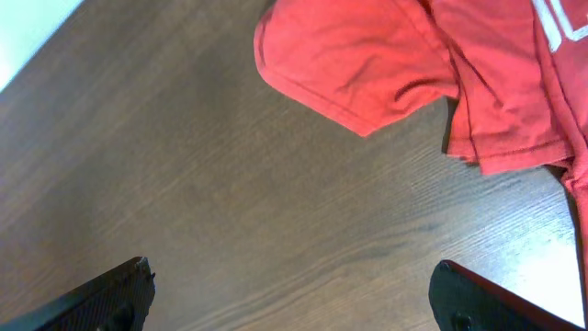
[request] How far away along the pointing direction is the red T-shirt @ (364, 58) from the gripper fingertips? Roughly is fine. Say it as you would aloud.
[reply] Twenty-two centimetres.
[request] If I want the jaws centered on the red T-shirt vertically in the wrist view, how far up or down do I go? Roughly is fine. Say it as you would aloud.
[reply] Up: five centimetres.
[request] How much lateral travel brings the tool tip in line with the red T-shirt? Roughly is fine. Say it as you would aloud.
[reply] Right: seven centimetres.
